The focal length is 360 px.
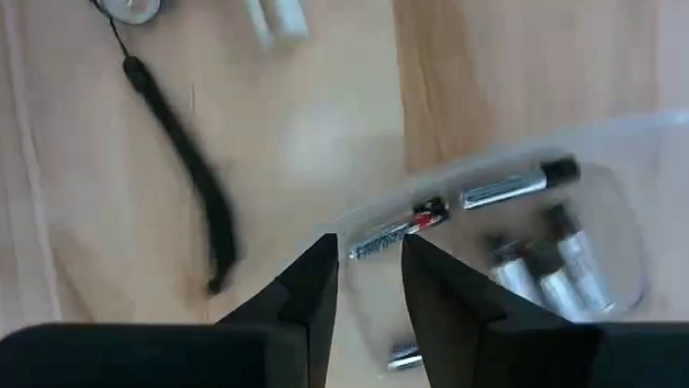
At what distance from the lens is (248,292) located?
16.5 cm

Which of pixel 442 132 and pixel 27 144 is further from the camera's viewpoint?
pixel 27 144

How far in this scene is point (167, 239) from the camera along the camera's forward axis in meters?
0.172

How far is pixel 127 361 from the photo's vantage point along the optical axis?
0.036 m

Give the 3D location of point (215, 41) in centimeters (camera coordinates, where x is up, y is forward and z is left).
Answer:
(7.0, 16.3, 5.9)

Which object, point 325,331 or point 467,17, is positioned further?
point 467,17

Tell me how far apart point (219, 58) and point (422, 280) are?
13.6 centimetres

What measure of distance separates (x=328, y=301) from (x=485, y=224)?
0.289ft

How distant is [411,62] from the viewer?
0.480 ft

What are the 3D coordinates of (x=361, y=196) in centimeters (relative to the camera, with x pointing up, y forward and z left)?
(-0.1, 15.3, -0.7)

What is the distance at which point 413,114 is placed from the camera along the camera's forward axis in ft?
0.483

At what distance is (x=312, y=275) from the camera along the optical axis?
3.04 inches

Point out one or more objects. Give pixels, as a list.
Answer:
- clear battery tub (522, 247)

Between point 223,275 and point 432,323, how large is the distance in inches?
4.53

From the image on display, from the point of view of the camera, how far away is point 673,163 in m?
0.129

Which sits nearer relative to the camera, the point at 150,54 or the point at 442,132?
the point at 442,132

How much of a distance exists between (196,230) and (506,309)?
144mm

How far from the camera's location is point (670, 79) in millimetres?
128
